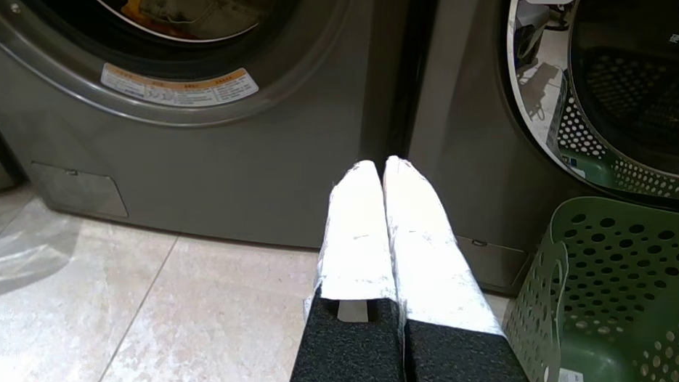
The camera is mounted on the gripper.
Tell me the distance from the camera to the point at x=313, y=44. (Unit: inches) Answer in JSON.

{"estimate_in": 24.1}

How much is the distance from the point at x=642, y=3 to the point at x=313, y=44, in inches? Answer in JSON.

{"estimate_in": 14.5}

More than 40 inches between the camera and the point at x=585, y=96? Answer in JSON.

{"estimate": false}

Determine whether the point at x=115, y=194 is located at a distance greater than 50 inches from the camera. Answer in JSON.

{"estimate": false}

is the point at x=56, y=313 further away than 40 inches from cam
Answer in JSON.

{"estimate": false}

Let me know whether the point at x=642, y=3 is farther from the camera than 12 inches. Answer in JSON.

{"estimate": true}

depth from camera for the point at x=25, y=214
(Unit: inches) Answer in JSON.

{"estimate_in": 37.1}

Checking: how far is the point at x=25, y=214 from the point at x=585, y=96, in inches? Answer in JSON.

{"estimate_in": 39.8}

